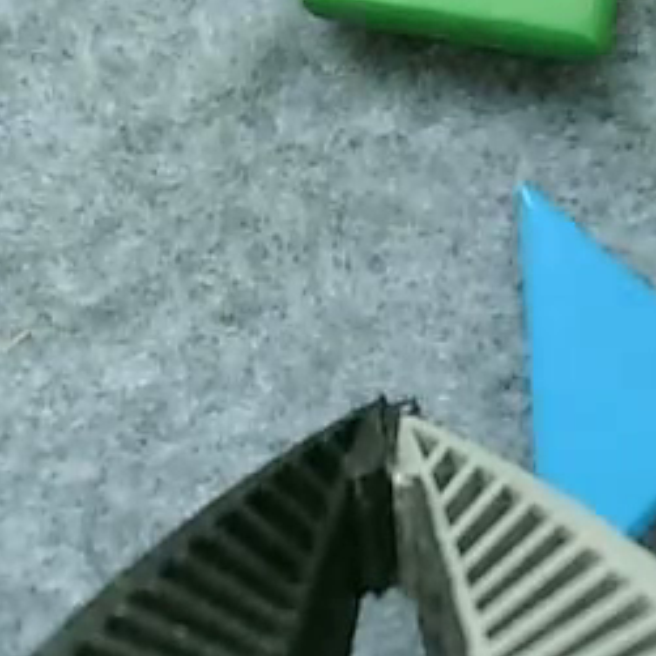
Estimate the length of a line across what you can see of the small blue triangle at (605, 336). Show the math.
True size ≈ 1.9 cm
Endpoints: (532, 424), (648, 286)
Size in pixels = √((648 − 532)² + (424 − 286)²) = 180 px
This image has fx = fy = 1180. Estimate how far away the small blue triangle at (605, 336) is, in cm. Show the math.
Depth = focal length × true size ÷ size in pixels = 1180 × 1.9 ÷ 180 = 12.5 cm
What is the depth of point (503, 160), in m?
0.139
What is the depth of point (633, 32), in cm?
13.8
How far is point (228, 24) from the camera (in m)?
0.146
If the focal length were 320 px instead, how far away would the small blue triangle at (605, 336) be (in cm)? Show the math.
Depth = focal length × true size ÷ size in pixels = 320 × 1.9 ÷ 180 = 3.4 cm
